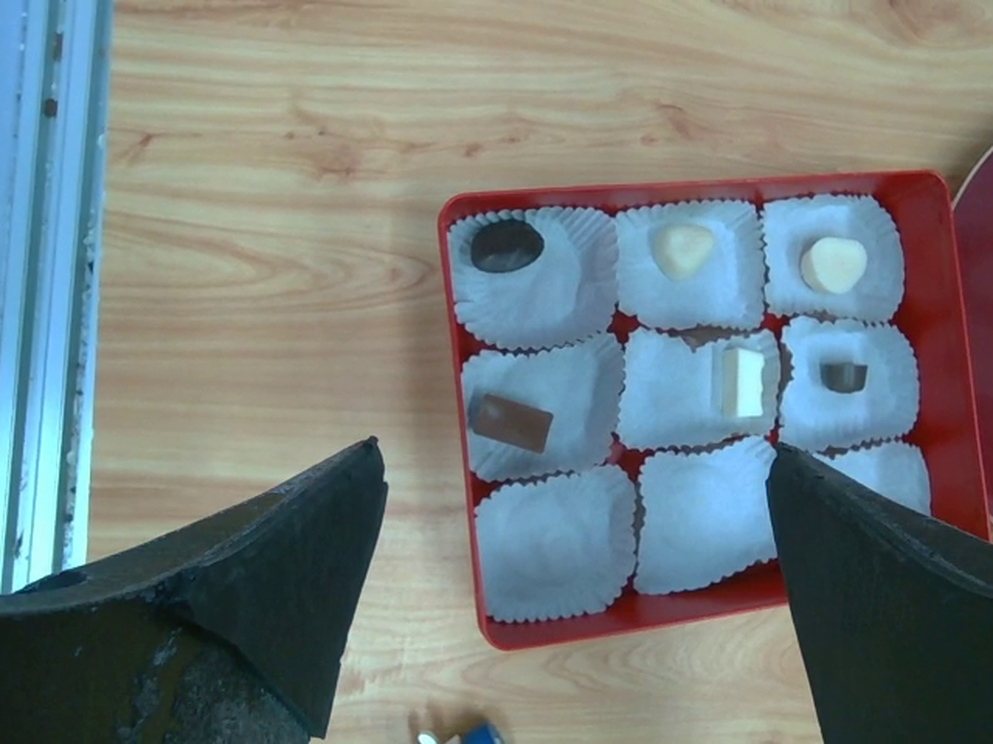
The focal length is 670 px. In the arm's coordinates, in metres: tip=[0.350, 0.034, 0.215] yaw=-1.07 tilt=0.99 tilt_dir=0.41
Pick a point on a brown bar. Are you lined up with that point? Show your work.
Brown bar: at (512, 422)
Where the gripper would land if lowered vertically: (524, 447)
Error right in the image ≈ -0.007 m
Error up in the image ≈ 0.013 m
Image right, in the arm's axes = (cos(yaw), sin(yaw)) = (cos(-1.07), sin(-1.07)) = (0.480, -0.877)
Image up, in the arm's axes = (-sin(yaw), cos(yaw)) = (0.877, 0.480)
Move = error right · image right + error up · image up = -0.007 · (0.480, -0.877) + 0.013 · (0.877, 0.480) = (0.008, 0.012) m
New position = tip + move = (0.350, 0.034) + (0.008, 0.012) = (0.358, 0.046) m
Distance to move = √(0.008² + 0.012²) = 0.014 m
Lined up (within 0.02 m)? 0.014 < 0.02, so yes
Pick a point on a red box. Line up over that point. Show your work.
Red box: at (909, 192)
Where the gripper would land if lowered vertically: (524, 447)
Error right in the image ≈ 0.197 m
Error up in the image ≈ 0.135 m
Image right, in the arm's axes = (cos(yaw), sin(yaw)) = (cos(-1.07), sin(-1.07)) = (0.480, -0.877)
Image up, in the arm's axes = (-sin(yaw), cos(yaw)) = (0.877, 0.480)
Move = error right · image right + error up · image up = 0.197 · (0.480, -0.877) + 0.135 · (0.877, 0.480) = (0.213, -0.108) m
New position = tip + move = (0.350, 0.034) + (0.213, -0.108) = (0.563, -0.074) m
Distance to move = √(0.213² + (-0.108)²) = 0.239 m
Lined up before moving (within 0.02 m)? 0.239 ≥ 0.02, so no
